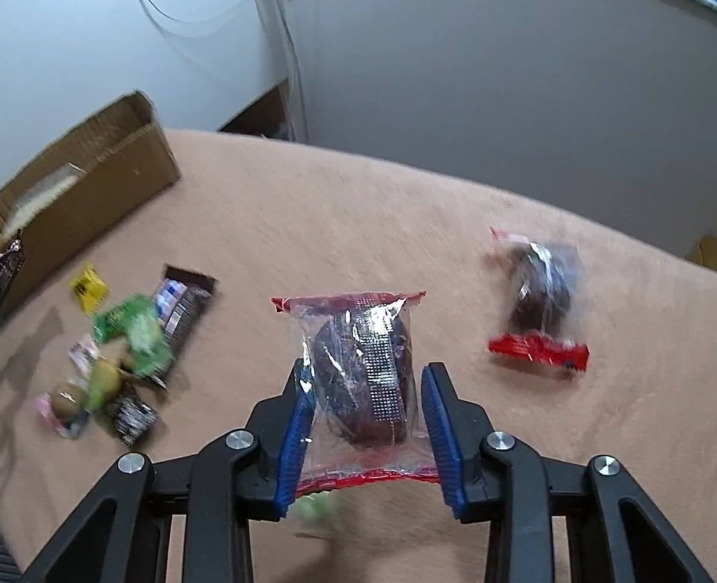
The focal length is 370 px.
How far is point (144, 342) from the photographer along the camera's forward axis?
0.17 metres

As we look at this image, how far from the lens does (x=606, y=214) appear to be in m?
0.60

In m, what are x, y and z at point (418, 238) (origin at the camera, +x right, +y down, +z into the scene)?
(0.037, -0.033, 0.225)

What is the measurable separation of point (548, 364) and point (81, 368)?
28.6cm

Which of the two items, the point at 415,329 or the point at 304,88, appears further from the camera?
the point at 304,88

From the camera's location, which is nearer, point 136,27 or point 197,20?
point 136,27

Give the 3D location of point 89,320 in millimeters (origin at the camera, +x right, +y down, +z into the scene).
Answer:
(-202, 23, 219)

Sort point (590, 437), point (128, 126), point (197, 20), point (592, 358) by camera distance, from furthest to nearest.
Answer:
point (197, 20)
point (128, 126)
point (592, 358)
point (590, 437)

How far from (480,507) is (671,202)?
748 mm

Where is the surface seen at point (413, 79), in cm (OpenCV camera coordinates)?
(10.2, -39.4, 59.4)

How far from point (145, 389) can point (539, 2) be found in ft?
2.17

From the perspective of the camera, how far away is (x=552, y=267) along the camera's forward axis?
0.17 metres

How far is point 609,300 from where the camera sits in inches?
7.19

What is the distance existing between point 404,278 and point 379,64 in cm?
57.8

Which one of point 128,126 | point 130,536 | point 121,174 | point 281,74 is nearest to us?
point 130,536

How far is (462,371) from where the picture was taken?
0.17m

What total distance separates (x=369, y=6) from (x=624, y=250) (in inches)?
23.37

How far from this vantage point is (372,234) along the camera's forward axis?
231 millimetres

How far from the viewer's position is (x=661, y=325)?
0.17 metres

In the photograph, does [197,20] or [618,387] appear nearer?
[618,387]

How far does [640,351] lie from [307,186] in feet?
0.83

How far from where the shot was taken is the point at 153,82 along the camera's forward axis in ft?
1.45

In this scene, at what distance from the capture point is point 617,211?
582mm
